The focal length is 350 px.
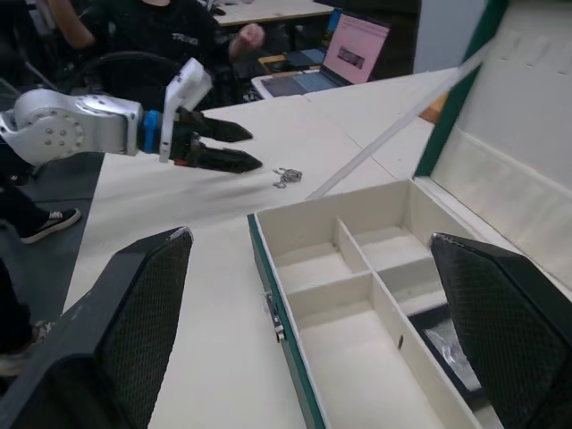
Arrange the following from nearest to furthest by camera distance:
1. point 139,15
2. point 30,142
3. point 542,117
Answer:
point 542,117 → point 30,142 → point 139,15

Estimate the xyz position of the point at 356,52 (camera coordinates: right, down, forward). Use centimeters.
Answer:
(22.4, -51.1, 110.3)

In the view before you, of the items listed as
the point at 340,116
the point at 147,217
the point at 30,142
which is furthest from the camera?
the point at 340,116

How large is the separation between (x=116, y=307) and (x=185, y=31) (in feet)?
4.20

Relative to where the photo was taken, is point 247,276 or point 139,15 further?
point 139,15

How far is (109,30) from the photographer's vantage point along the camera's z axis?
107.3 centimetres

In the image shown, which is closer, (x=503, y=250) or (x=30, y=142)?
(x=503, y=250)

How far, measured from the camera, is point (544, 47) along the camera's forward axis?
0.25 metres

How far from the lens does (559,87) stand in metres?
0.24

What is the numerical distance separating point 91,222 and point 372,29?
0.96 m

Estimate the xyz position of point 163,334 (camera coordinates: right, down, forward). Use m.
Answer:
(-0.027, 0.027, 0.078)

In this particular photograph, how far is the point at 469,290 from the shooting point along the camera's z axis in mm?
83

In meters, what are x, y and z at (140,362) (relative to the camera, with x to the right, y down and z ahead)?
(-0.028, 0.029, 0.067)

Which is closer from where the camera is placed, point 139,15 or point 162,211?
point 162,211

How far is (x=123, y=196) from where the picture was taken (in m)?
0.47

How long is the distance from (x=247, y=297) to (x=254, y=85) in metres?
1.09

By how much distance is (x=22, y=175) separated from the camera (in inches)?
14.44

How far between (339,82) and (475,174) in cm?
97.0

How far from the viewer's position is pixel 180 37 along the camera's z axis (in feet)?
3.74

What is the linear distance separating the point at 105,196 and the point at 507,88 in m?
0.47

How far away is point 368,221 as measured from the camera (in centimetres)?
35.6

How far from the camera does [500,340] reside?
0.07 m

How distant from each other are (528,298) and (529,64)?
27.0 cm
